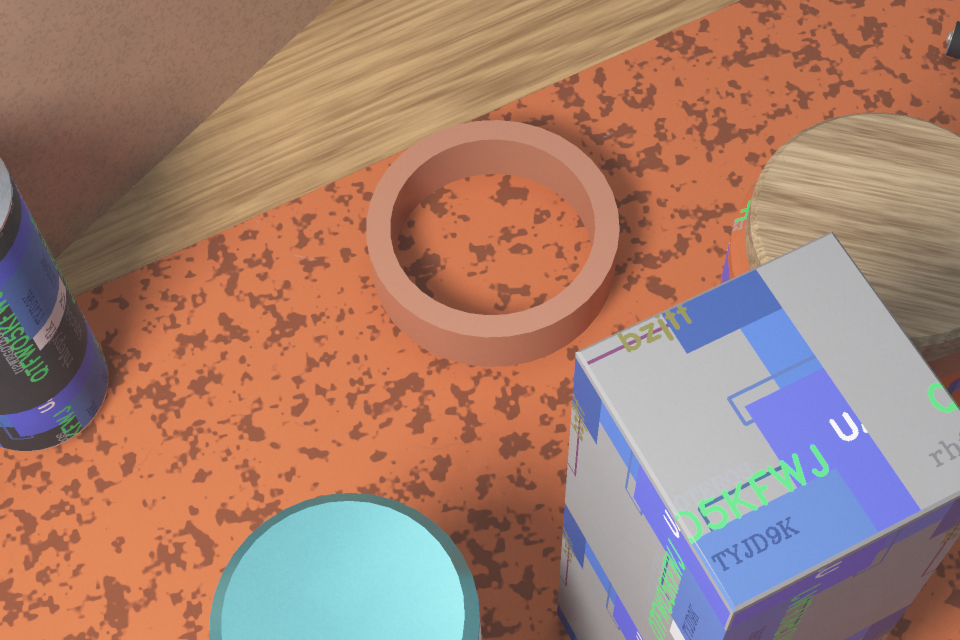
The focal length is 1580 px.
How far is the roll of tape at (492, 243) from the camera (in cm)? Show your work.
Physical span ~ 9.2 cm
Endpoints: (367, 243), (617, 243)
Span in the image = 617 - 367 = 250 px
Depth = focal length * physical span / span in the image = 1580 * 9.2 / 250 = 58.1 cm
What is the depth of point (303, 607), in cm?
42.8
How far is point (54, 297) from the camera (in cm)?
51.2
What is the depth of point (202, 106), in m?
0.630
